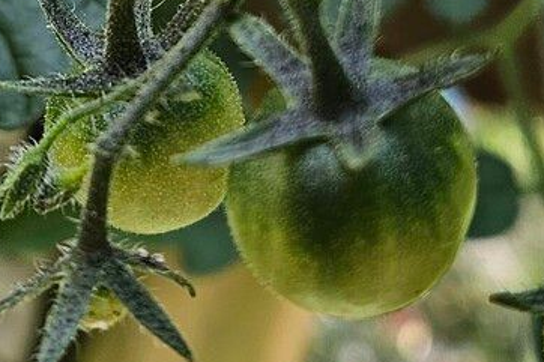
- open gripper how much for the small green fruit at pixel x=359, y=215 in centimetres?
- 2.1 centimeters
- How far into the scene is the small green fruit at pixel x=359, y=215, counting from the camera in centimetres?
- 15.6 centimeters
